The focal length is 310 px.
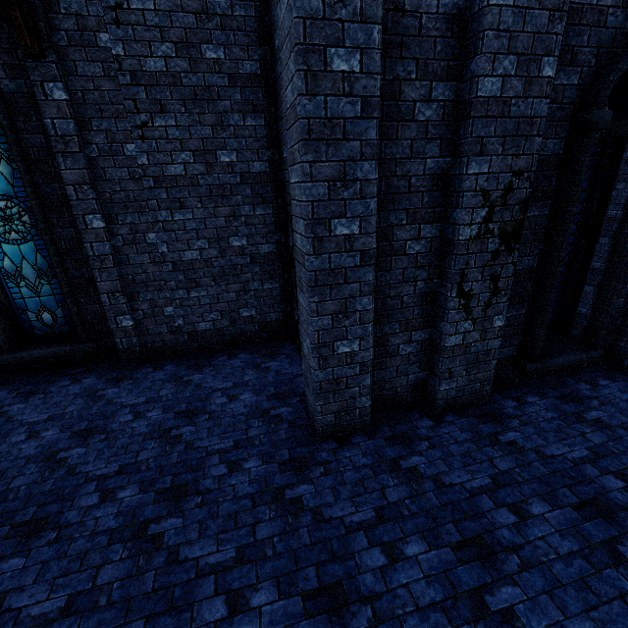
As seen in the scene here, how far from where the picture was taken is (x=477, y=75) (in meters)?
3.25

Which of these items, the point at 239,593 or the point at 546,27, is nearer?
the point at 239,593

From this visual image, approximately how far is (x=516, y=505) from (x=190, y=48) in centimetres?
790

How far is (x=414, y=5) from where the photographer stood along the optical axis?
10.2ft

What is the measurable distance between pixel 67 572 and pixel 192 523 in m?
1.16

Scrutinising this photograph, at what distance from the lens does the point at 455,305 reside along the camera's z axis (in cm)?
421

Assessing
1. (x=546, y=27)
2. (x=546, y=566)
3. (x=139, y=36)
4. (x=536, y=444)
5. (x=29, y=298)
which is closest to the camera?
(x=546, y=566)

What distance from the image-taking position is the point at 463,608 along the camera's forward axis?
2.66 m

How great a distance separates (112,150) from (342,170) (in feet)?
14.7

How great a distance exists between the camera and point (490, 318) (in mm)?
4445

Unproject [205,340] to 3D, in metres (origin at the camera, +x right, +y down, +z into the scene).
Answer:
(-2.41, 0.58, 6.97)

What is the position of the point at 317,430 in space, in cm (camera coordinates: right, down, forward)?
(5, 164, 442)

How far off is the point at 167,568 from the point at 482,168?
536 centimetres

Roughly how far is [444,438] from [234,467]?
114 inches

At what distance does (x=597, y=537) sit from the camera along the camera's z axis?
10.3 feet

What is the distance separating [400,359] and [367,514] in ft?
6.86

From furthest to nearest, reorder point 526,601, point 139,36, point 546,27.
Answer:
point 139,36, point 546,27, point 526,601

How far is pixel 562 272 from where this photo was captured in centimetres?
544

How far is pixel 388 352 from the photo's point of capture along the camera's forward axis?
4.59 m

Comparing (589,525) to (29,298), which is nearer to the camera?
(589,525)

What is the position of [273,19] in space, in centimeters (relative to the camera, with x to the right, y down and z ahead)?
(-64, -460, 490)

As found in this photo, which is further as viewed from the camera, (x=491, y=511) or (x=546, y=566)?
(x=491, y=511)

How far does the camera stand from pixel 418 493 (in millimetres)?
3656
